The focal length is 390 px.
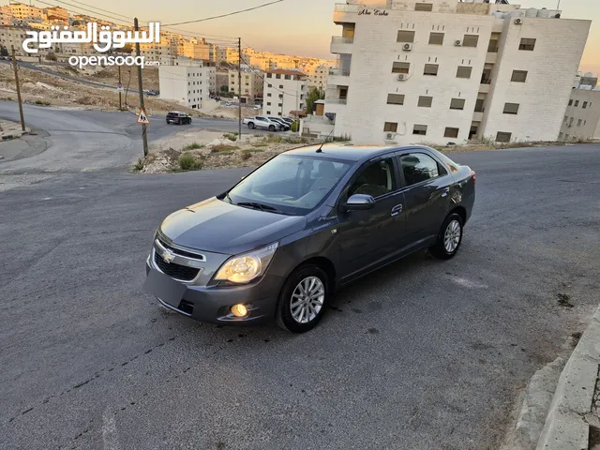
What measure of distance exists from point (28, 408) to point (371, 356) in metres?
2.68

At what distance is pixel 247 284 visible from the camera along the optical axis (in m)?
3.29

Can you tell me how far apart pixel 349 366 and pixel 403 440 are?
2.65ft

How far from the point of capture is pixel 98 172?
1550 centimetres

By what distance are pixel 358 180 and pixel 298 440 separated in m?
2.59

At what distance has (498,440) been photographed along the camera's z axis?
2.54 metres

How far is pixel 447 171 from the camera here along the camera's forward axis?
543 centimetres

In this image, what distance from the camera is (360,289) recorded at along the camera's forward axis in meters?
4.66

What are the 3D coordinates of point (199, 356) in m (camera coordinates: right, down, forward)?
(-0.88, 1.15, 3.41)

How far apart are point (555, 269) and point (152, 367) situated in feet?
16.8

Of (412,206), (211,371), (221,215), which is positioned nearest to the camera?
(211,371)

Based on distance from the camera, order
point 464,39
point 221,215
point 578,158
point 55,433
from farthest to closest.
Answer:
point 464,39 > point 578,158 > point 221,215 > point 55,433

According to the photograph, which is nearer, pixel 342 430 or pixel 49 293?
pixel 342 430

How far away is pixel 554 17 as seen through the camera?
38.8 metres

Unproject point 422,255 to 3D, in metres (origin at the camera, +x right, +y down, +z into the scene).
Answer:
(1.80, 0.45, 5.73)

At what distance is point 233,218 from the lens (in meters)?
3.82

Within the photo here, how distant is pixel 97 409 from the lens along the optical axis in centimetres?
282

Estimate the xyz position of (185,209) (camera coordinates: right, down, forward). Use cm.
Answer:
(-129, -17, 439)

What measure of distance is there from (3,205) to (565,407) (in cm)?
1034

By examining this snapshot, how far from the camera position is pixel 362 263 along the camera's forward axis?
13.9 feet

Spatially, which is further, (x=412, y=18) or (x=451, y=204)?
(x=412, y=18)

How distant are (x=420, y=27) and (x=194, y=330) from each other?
140 ft

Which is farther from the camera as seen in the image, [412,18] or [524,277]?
[412,18]
